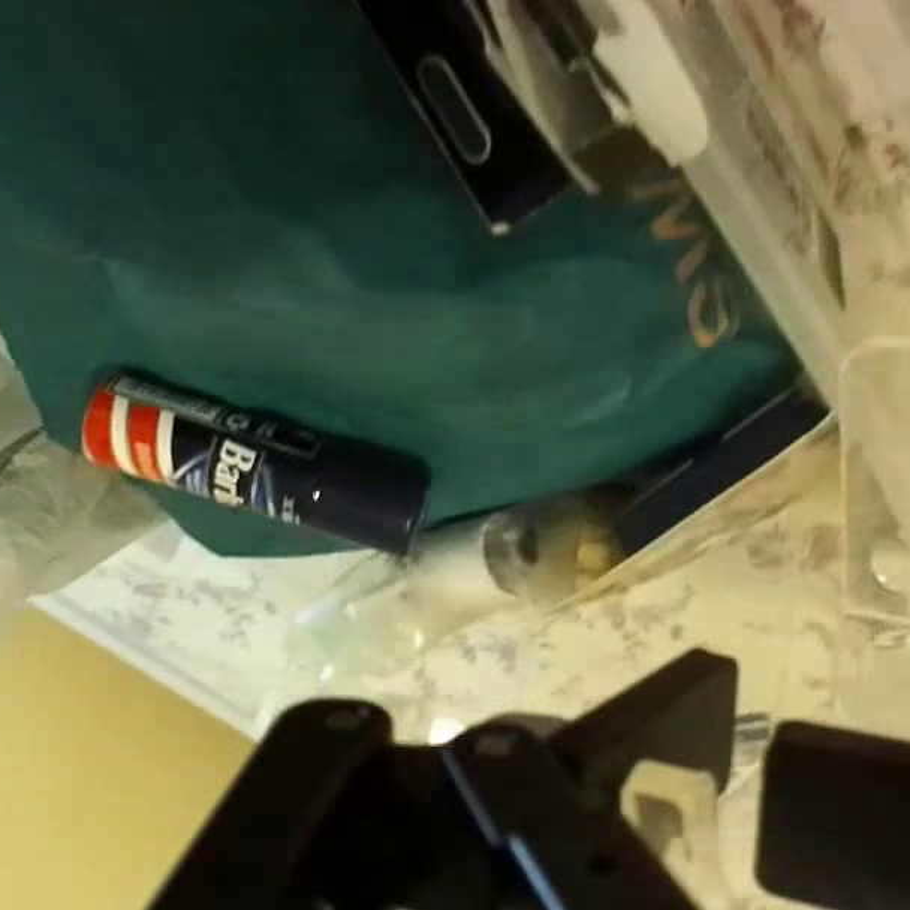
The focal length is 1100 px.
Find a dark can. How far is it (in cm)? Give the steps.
Pixel: (265, 464)
Endpoints: (84, 415), (421, 511)
Span in the image = sqrt((421 - 84)**2 + (511 - 415)**2) = 350 px
Physical span ~ 12.6 cm
Distance from the camera = focal length * physical span / span in the image = 1100 * 12.6 / 350 = 39.6 cm
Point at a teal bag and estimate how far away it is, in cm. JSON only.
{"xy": [383, 346], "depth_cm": 35.2}
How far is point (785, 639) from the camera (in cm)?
82.5
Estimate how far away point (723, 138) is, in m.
0.263
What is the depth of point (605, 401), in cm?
38.0
